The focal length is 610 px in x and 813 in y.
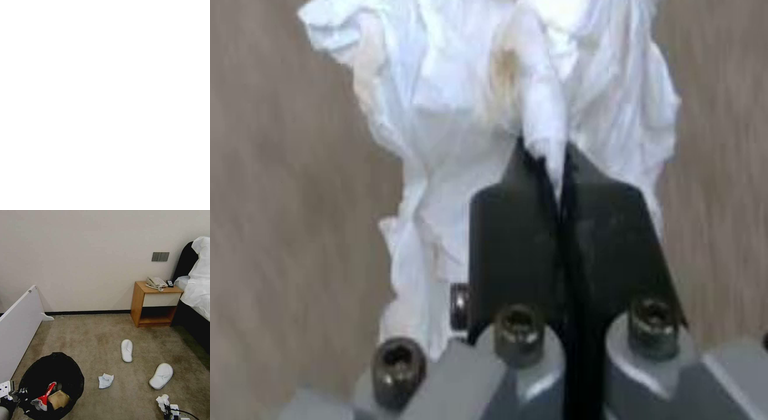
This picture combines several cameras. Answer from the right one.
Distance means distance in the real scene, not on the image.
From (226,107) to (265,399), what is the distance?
0.093m

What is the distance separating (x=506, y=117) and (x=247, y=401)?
11.2 centimetres

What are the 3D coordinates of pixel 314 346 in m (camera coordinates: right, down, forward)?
(-0.058, 0.034, 0.202)

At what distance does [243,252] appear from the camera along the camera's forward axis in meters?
0.214

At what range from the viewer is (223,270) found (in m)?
0.212

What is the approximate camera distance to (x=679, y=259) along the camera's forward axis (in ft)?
0.724

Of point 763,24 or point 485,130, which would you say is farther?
point 763,24

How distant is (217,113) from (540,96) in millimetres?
156

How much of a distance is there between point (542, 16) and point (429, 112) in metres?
0.033

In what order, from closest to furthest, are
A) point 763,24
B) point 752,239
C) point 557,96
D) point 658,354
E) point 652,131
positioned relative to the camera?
point 658,354 → point 557,96 → point 652,131 → point 752,239 → point 763,24

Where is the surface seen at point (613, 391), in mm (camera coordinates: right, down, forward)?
(19, 21, 94)

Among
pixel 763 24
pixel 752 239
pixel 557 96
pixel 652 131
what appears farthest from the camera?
pixel 763 24

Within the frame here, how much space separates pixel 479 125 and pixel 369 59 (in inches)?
1.16

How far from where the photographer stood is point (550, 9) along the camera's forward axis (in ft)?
0.480

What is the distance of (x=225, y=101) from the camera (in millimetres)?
240

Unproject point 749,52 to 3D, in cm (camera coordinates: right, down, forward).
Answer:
(11.3, -5.1, 26.1)

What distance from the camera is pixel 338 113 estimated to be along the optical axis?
0.786 feet

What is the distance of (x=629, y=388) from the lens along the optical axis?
3.62 inches

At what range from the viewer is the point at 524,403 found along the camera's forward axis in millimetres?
88

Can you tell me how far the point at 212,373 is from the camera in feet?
0.647

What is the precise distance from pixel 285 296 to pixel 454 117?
0.092 m

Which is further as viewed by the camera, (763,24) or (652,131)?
(763,24)

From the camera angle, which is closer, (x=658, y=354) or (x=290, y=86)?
(x=658, y=354)
